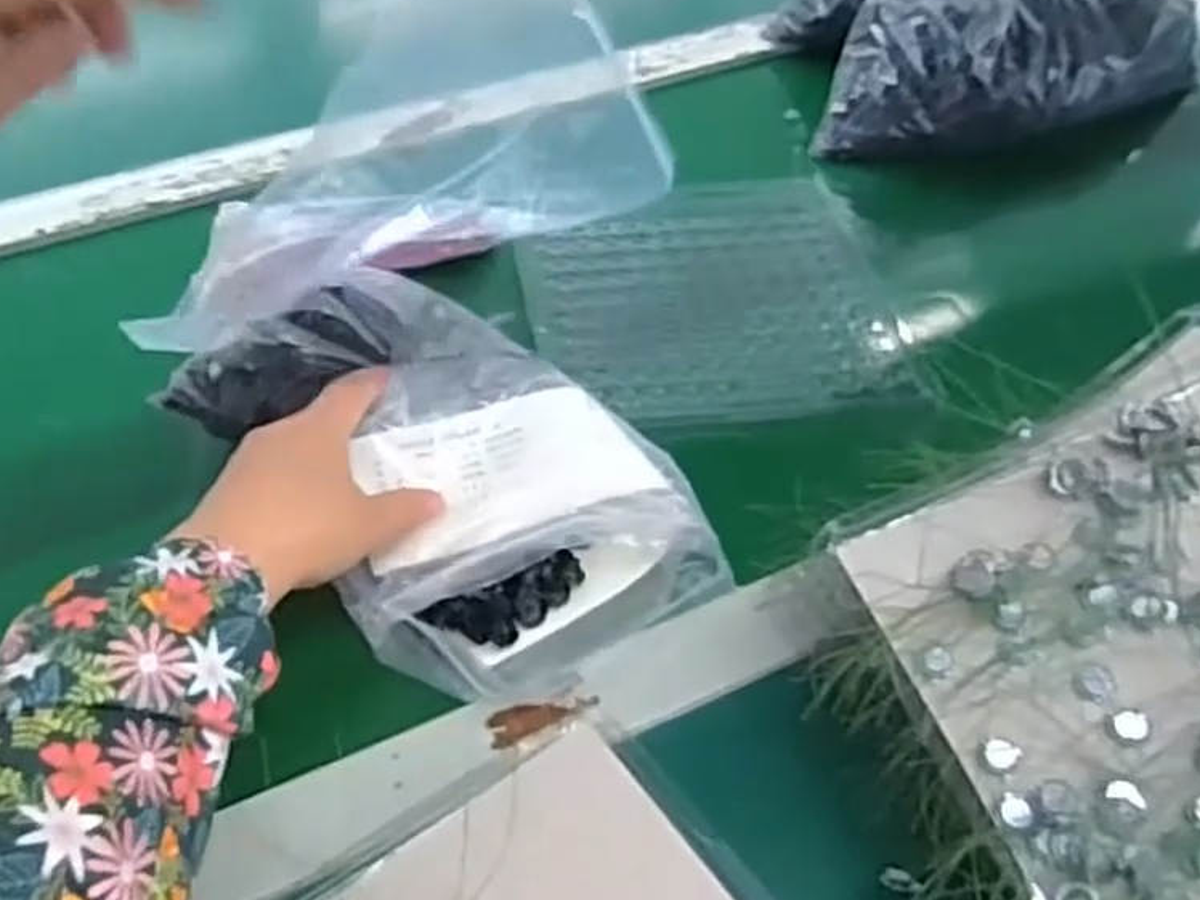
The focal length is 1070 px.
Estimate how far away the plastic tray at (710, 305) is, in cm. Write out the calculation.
Opposite edges: (523, 305), (894, 305)
Physical size ≈ 21.6 cm
Size in the image = 894 − 523 = 371 px
Depth = focal length × physical size / size in the image = 1070 × 21.6 / 371 = 62.3 cm
